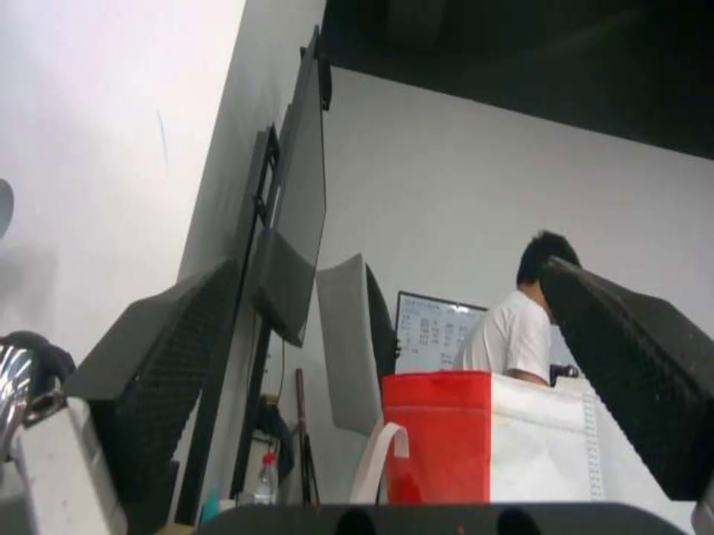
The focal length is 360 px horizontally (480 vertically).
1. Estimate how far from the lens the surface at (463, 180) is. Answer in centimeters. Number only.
329.1
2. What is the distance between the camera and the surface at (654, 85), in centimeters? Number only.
342.5
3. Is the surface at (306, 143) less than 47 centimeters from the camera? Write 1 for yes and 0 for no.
0
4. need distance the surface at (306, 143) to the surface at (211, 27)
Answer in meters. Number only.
0.357
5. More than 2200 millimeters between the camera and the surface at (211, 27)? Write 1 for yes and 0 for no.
0
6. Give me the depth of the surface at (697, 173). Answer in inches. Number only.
134.1
